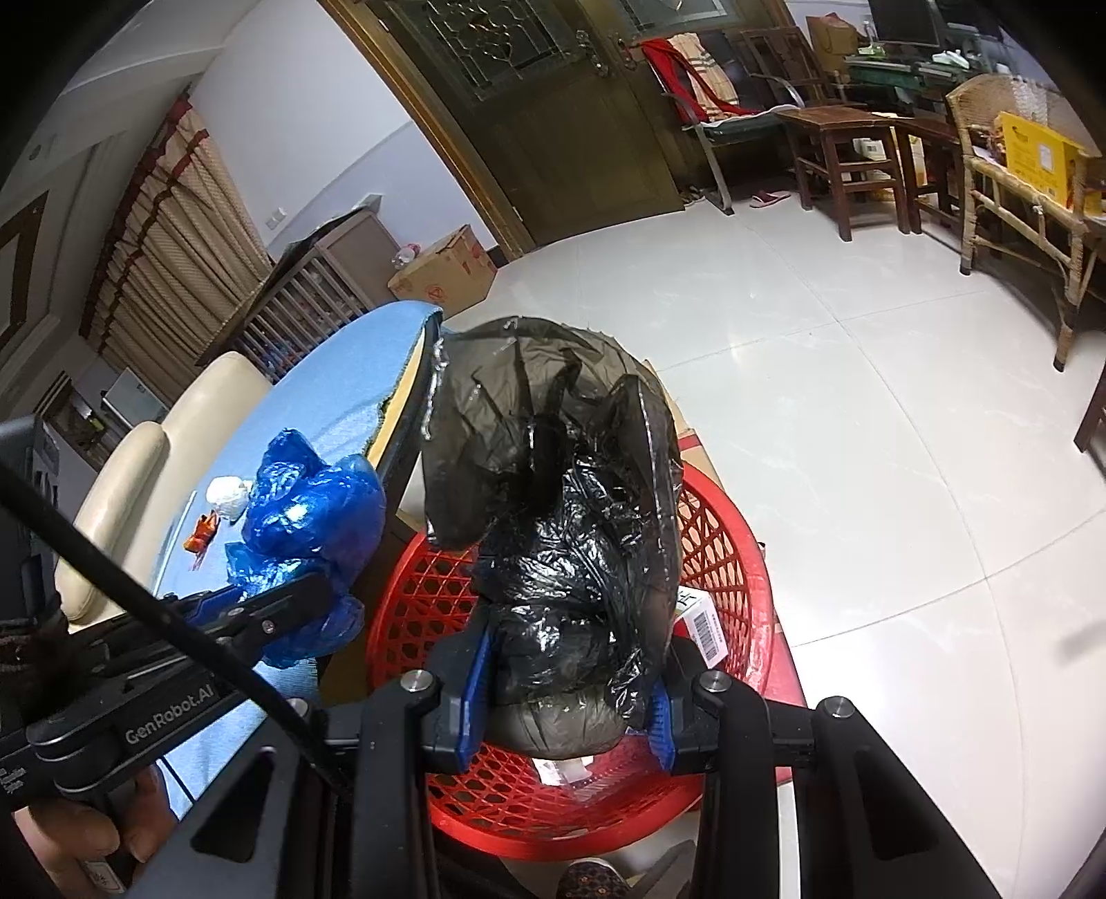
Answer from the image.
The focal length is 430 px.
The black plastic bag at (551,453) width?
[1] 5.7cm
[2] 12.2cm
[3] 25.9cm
1
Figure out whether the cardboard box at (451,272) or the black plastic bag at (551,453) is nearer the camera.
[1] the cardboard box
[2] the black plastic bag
2
